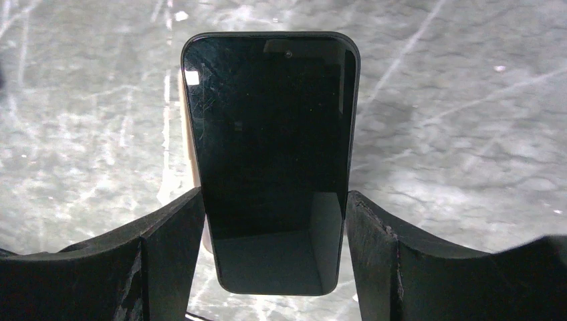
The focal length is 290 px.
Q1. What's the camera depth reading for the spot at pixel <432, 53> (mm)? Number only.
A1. 169

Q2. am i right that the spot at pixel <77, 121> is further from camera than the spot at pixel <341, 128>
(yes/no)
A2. yes

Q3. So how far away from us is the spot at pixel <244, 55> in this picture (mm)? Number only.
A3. 113

